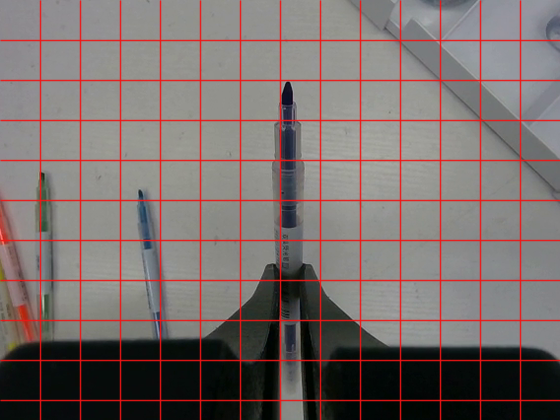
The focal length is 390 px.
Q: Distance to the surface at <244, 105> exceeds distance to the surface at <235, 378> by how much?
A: approx. 0.245m
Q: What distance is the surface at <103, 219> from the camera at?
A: approx. 0.299m
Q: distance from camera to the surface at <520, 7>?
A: approx. 0.267m
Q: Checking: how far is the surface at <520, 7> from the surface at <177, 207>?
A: approx. 0.285m
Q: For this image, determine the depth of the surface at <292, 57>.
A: approx. 0.284m
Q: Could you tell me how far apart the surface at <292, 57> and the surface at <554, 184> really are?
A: approx. 0.210m
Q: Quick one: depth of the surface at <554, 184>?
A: approx. 0.267m
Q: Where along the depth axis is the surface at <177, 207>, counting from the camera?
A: approx. 0.295m
